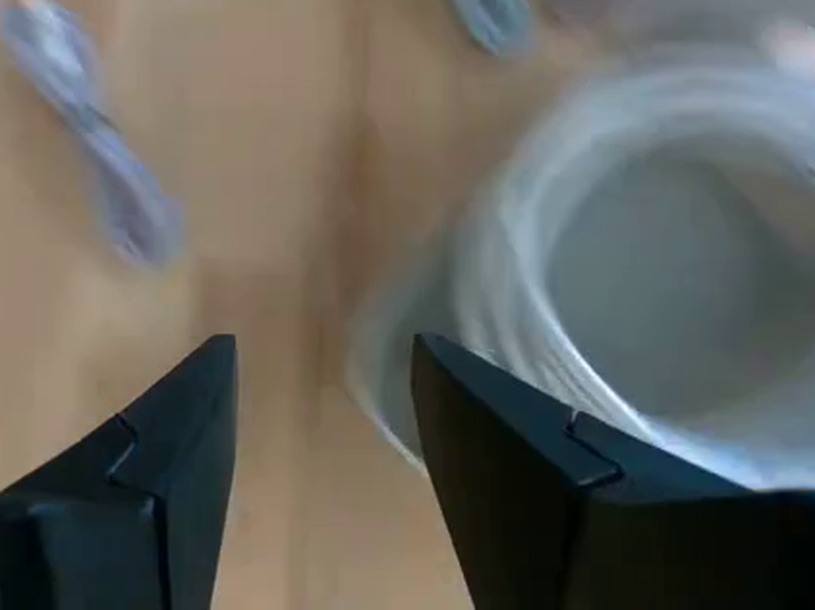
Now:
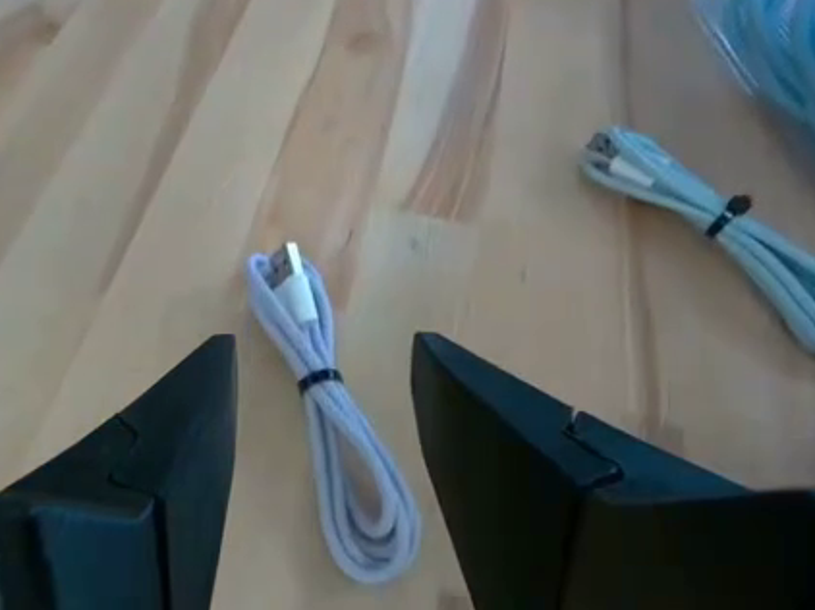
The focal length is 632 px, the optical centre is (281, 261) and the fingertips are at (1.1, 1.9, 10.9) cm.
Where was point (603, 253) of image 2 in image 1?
out of view
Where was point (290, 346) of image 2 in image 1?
[60, 100]
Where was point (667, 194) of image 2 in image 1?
out of view
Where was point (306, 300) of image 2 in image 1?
[69, 58]
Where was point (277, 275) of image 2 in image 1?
[36, 35]
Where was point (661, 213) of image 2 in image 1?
out of view
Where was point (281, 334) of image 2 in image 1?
[47, 88]
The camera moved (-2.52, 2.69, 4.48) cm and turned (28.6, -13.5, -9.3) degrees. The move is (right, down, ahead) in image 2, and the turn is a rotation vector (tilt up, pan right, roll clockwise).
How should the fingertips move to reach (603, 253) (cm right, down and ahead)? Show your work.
In image 1: out of view, so can't triangulate
Depth by eye ≈ 23.0 cm
Right of the camera = (x - centre x) · depth / focal length = (603 - 281) · 23.0 / 632 = 11.7 cm
Down from the camera = (y - centre y) · depth / focal length = (253 - 261) · 23.0 / 632 = -0.3 cm
From the fingertips = (right, down, depth) - fingertips = (11.7, -0.3, 23.0) - (1.1, 1.9, 10.9) = (10.6, -2.2, 12.1) cm
If I closed now, would that point be between the fingertips? no
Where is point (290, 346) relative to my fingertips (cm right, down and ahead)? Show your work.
In image 1: (60, 100)
Lens distortion: small
Corrected for the turn = (60, 100) rotated by (-28.6, 13.5, 9.3) degrees = (222, 402)
Shift in x = 222 - 290 = -68 px
Pixels from centre = 222 - 281 = -59 px
Depth = (focal length · move right - pixels from centre · move ahead) / shift = (632 · (-2.52) - (-59) · 4.48) / (-68) = (-1592.64 - (-264.32)) / (-68) = -1328.32 / (-68) = 19.5 cm
Right of the camera = (x - centre x) · depth / focal length = (290 - 281) · 19.5 / 632 = 0.3 cm
Down from the camera = (y - centre y) · depth / focal length = (346 - 261) · 19.5 / 632 = 2.6 cm
From the fingertips = (right, down, depth) - fingertips = (0.3, 2.6, 19.5) - (1.1, 1.9, 10.9) = (-0.8, 0.7, 8.6) cm
If I closed now, would that point be between the fingertips? no
